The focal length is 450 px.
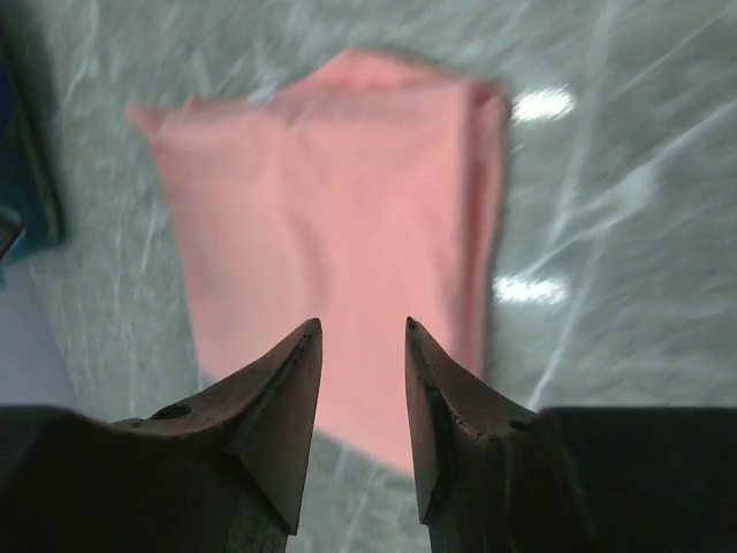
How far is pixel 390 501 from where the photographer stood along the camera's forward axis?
1.129 ft

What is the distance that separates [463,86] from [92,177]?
15.81 inches

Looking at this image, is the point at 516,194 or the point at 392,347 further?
the point at 392,347

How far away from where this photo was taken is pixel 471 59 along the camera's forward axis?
0.690 feet

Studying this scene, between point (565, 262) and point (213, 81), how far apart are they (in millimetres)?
257

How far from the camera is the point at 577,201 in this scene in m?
0.204

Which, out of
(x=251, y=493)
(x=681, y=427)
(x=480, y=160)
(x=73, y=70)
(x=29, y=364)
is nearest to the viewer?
(x=681, y=427)

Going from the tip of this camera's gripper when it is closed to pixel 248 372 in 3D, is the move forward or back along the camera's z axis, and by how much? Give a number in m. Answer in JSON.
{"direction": "back", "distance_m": 0.052}

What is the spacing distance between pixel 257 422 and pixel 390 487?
29.8 centimetres

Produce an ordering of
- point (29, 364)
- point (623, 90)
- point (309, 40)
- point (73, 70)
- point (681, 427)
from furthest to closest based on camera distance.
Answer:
point (29, 364) > point (73, 70) > point (309, 40) > point (623, 90) > point (681, 427)

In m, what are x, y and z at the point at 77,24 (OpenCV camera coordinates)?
(-0.254, -0.211, 0.378)

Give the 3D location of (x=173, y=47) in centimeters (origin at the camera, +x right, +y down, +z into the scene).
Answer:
(-14.7, -16.2, 32.2)

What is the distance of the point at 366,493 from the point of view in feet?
1.174

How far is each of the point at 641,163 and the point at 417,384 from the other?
0.485 ft

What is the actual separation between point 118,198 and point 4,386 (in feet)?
1.420

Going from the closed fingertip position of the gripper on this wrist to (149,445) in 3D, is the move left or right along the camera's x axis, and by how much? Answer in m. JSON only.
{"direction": "left", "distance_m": 0.017}

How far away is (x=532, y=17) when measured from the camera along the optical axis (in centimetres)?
19.1

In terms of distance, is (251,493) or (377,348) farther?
(377,348)

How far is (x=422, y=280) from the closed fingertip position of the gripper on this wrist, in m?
0.096

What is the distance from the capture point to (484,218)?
22.3cm

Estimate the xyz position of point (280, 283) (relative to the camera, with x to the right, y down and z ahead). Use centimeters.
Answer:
(-6.2, 0.6, 28.8)

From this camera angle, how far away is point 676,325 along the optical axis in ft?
0.648

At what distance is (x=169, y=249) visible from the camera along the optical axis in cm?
40.7

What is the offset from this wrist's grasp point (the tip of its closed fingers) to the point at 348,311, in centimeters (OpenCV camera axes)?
(-1.2, 0.4, 11.8)

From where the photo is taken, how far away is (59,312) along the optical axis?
61.6 cm

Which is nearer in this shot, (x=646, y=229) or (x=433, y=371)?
(x=433, y=371)

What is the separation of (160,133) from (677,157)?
0.274m
